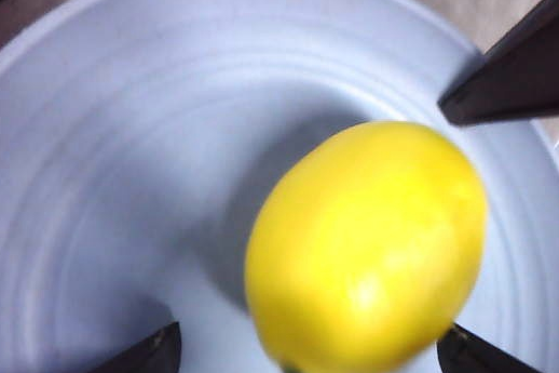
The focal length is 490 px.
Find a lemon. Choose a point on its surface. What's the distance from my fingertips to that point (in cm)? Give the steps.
Where the fingertips would meet: at (311, 337), depth ~ 13.3 cm
Lemon: at (364, 253), depth ~ 9.9 cm
Ahead = object depth - fingertip depth = 9.9 - 13.3 = -3.4 cm
Right of the fingertips ~ 1.1 cm
Down from the fingertips ~ -2.4 cm
Straight-line distance = sqrt(ahead**2 + right**2 + down**2) = sqrt((-3.4)**2 + 1.1**2 + (-2.4)**2) = 4.3 cm
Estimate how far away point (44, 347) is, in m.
0.12
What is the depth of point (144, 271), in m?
0.13
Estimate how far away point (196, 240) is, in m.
0.14
